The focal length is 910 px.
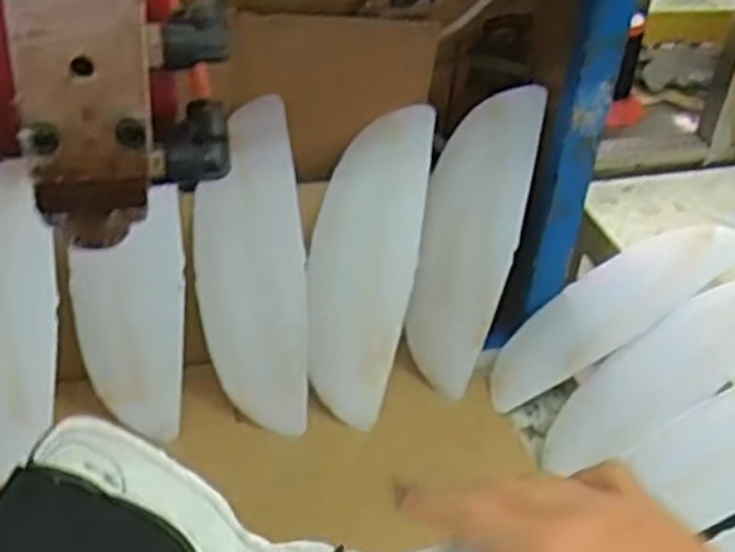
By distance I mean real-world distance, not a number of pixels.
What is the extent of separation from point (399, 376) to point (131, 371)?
188mm

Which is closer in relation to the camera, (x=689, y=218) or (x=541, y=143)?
(x=541, y=143)

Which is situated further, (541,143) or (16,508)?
(541,143)

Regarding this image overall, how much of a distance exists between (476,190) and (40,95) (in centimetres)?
43.1

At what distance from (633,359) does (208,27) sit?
43.9 centimetres

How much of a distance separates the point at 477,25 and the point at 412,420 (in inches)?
11.07

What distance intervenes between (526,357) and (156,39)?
0.460m

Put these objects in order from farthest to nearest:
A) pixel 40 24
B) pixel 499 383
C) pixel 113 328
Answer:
pixel 499 383 > pixel 113 328 > pixel 40 24

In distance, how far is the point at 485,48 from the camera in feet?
2.174

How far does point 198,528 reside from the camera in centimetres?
36.7

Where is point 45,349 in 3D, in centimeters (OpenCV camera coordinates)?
(-19.9, 4.6, 56.8)

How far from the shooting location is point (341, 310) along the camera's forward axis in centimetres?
63.3

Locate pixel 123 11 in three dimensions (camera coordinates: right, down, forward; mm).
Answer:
(-64, -69, 240)

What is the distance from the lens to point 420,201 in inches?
24.86

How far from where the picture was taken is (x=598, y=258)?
2.364 ft

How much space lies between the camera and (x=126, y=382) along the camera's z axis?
0.593m

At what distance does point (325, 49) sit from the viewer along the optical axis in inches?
31.22

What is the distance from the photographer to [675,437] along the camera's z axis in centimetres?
57.5

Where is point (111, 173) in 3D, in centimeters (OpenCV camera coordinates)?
(-7.4, -3.0, 26.6)

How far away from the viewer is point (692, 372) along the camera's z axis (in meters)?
0.602

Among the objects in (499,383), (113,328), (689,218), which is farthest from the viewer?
(689,218)

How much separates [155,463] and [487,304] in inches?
12.58

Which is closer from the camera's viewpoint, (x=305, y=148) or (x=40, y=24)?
(x=40, y=24)
